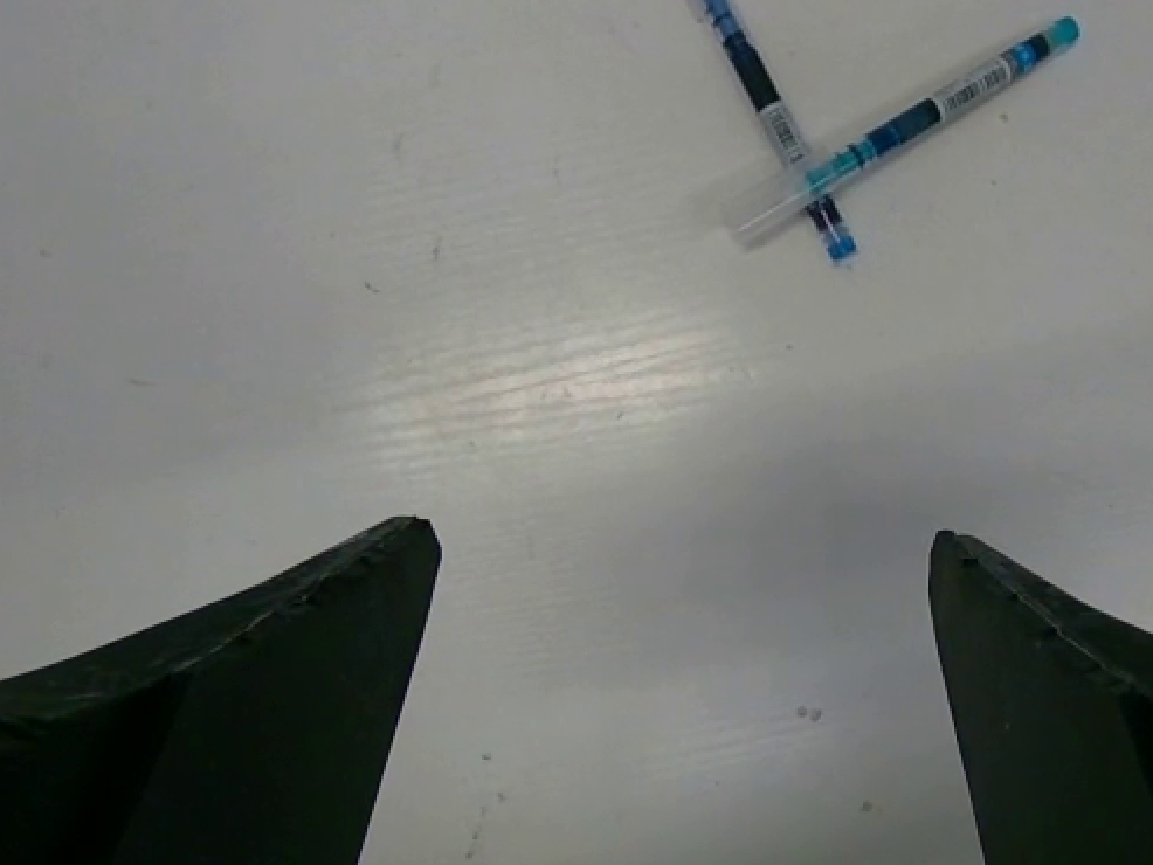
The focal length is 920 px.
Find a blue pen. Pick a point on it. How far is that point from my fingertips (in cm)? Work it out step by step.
Where the fingertips would meet: at (675, 546), depth ~ 14.9 cm
Blue pen: at (756, 213), depth ~ 32.2 cm
Ahead = object depth - fingertip depth = 32.2 - 14.9 = 17.3 cm
Right of the fingertips ~ 2.1 cm
Down from the fingertips ~ -9.7 cm
Distance = sqrt(ahead**2 + right**2 + down**2) = sqrt(17.3**2 + 2.1**2 + (-9.7)**2) = 19.9 cm
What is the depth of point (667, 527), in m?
0.327
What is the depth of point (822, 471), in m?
0.326
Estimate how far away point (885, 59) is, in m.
0.321
